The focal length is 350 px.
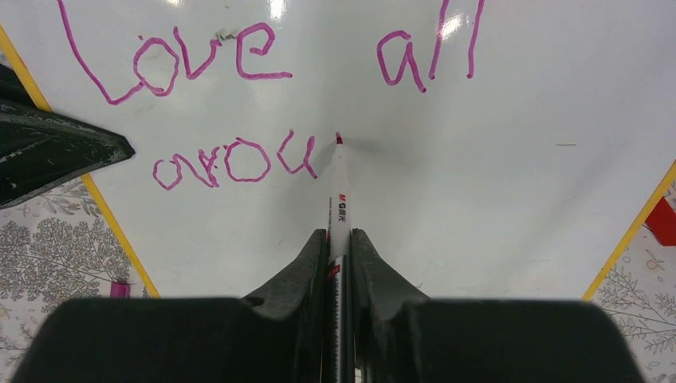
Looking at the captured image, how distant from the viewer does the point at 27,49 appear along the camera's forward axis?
15.9 centimetres

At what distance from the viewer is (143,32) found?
152 millimetres

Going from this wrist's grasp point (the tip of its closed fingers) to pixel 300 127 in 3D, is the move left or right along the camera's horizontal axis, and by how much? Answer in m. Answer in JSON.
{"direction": "left", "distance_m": 0.020}

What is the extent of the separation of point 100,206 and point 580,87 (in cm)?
27.7

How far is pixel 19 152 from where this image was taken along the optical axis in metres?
0.178

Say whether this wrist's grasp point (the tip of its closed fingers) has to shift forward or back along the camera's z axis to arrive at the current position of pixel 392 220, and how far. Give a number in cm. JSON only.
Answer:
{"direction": "forward", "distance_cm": 6.8}

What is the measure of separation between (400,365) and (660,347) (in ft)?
1.294

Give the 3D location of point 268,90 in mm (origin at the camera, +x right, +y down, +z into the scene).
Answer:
(-35, -51, 166)

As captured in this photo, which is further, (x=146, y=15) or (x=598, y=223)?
(x=598, y=223)

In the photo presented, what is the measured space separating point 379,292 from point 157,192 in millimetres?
176

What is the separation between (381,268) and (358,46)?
3.99 inches

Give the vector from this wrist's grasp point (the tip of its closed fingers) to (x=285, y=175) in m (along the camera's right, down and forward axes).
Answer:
(-0.031, -0.030, 0.048)

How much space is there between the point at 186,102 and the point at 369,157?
0.320 ft

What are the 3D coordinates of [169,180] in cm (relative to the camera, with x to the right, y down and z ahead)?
(-10.1, -0.9, 20.2)

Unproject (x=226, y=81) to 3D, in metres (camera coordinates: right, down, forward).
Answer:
(-0.055, -0.054, 0.164)

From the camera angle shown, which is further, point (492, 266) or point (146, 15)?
point (492, 266)

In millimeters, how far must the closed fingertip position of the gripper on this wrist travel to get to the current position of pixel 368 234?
79

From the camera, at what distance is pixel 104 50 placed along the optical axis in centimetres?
15.8

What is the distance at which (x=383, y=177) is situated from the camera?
19.6 centimetres

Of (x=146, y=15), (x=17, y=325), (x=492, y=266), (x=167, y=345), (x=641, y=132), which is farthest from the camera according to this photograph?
(x=17, y=325)

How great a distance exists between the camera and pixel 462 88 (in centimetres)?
16.2

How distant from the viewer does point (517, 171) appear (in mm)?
192

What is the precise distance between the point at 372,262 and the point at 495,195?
0.427 ft

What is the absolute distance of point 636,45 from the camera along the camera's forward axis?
0.152 m

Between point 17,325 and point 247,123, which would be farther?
point 17,325

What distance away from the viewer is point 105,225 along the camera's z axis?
1.110ft

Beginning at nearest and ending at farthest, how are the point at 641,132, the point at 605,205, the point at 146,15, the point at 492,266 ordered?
the point at 146,15
the point at 641,132
the point at 605,205
the point at 492,266
